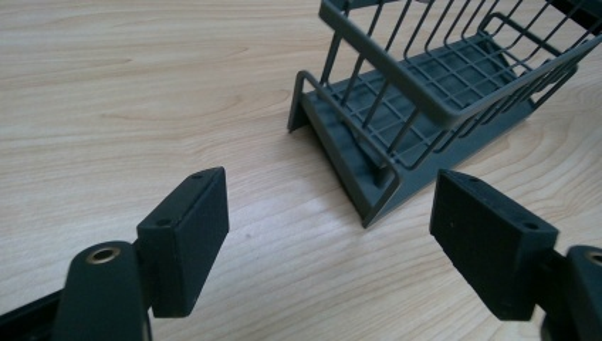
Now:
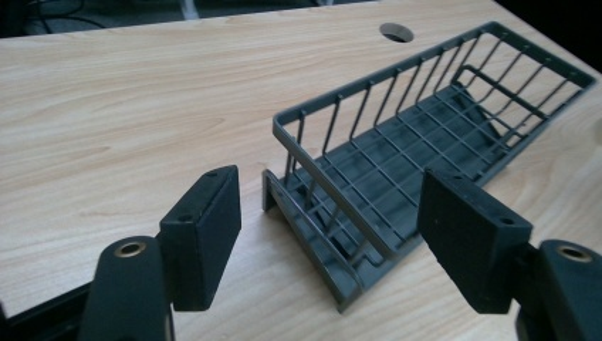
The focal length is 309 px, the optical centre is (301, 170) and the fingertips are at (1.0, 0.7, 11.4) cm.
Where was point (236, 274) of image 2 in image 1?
[259, 184]
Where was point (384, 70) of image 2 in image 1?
out of view
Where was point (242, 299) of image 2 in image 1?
[264, 206]
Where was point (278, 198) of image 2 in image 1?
[311, 108]
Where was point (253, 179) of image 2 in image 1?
[278, 103]
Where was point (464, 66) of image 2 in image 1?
[493, 13]
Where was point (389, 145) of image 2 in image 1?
[420, 75]
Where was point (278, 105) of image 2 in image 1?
[302, 43]
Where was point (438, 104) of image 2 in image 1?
[466, 46]
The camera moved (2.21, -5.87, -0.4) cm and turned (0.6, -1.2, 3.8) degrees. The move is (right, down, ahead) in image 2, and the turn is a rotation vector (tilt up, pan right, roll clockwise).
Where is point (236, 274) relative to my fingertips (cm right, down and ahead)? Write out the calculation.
Same point in image 1: (259, 184)
Lens distortion: small
With the camera's turn undone = (259, 184) rotated by (-0.6, 1.2, -3.8) degrees = (267, 190)
Disparity in y = 190 - 274 = -84 px
Pixels from centre = 190 - 170 = 20 px
Depth = (focal length × move down - pixels from centre × move ahead) / disparity = (309 × (-5.87) - 20 × (-0.4)) / (-84) = (-1813.83 - (-8)) / (-84) = -1805.83 / (-84) = 21.5 cm
Right of the camera = (x - centre x) × depth / focal length = (236 - 301) × 21.5 / 309 = -4.5 cm
Down from the camera = (y - centre y) × depth / focal length = (274 - 170) × 21.5 / 309 = 7.2 cm
From the fingertips = (right, down, depth) - fingertips = (-4.5, 7.2, 21.5) - (1.0, 0.7, 11.4) = (-5.5, 6.5, 10.1) cm
Between the fingers? no
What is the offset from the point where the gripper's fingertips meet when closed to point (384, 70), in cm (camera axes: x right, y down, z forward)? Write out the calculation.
Same point in image 1: out of view, so can't triangulate
Estimated depth ≈ 19.7 cm
Right of the camera = (x - centre x) × depth / focal length = (384 - 301) × 19.7 / 309 = 5.3 cm
Down from the camera = (y - centre y) × depth / focal length = (70 - 170) × 19.7 / 309 = -6.4 cm
From the fingertips = (right, down, depth) - fingertips = (5.3, -6.4, 19.7) - (1.0, 0.7, 11.4) = (4.3, -7.1, 8.3) cm
Between the fingers? no
